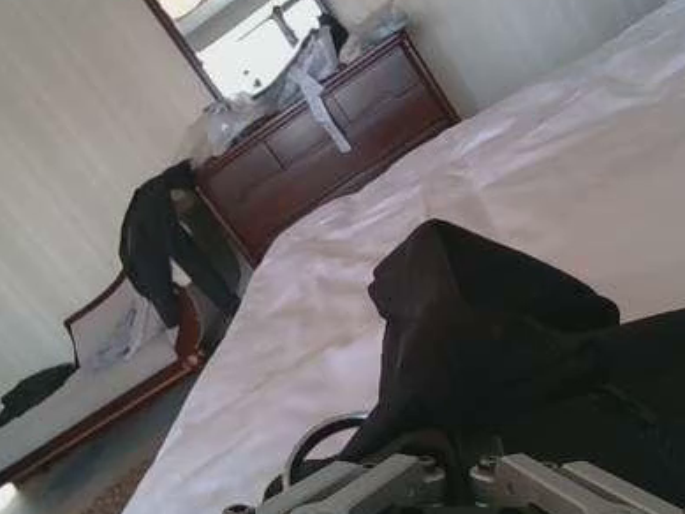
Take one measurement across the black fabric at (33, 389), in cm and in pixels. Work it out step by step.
Physical size ~ 44.2 cm
Endpoints: (0, 410), (73, 365)
Apparent size = sqrt((73 - 0)**2 + (410 - 365)**2) = 86 px
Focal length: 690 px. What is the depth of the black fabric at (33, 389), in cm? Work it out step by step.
Depth = focal length * physical size / apparent size = 690 * 44.2 / 86 = 354.6 cm
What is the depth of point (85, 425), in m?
3.13
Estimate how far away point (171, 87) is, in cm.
336.5
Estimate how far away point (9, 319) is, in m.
3.73
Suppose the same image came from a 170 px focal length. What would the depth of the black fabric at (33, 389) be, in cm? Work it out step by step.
Depth = focal length * physical size / apparent size = 170 * 44.2 / 86 = 87.4 cm
